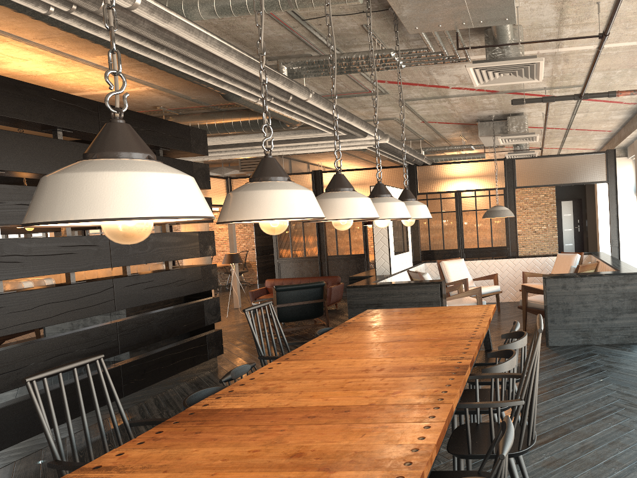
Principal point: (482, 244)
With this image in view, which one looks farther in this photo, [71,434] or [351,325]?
[351,325]

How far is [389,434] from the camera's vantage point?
1.81 m

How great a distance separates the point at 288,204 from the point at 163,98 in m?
5.28

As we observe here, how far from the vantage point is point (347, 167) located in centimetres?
1324

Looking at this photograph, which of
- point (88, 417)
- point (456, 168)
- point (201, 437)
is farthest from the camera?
point (456, 168)

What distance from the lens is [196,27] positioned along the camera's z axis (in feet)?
10.1

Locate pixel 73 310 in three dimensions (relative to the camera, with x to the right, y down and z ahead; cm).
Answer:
(-328, 53, 415)

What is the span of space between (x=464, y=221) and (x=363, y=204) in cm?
900

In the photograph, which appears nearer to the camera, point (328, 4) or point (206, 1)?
point (328, 4)

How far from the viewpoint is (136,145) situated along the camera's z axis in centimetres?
115

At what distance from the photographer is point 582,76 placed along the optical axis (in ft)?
19.5

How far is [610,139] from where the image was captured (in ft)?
36.4

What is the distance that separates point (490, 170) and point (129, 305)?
6778 mm

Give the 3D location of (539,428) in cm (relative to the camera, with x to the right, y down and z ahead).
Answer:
(42, 133, 373)

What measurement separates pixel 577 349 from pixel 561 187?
1202 cm

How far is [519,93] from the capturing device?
656 cm

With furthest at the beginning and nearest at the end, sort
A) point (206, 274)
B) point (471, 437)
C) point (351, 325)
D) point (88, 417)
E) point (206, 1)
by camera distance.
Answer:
point (206, 274), point (88, 417), point (351, 325), point (206, 1), point (471, 437)

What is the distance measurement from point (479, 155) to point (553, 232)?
4749mm

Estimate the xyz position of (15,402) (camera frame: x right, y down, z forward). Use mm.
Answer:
(-3302, 1120, 3665)

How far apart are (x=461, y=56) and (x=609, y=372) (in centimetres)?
335

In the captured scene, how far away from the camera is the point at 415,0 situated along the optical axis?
311cm

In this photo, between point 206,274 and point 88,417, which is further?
point 206,274

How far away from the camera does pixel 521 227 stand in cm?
1500
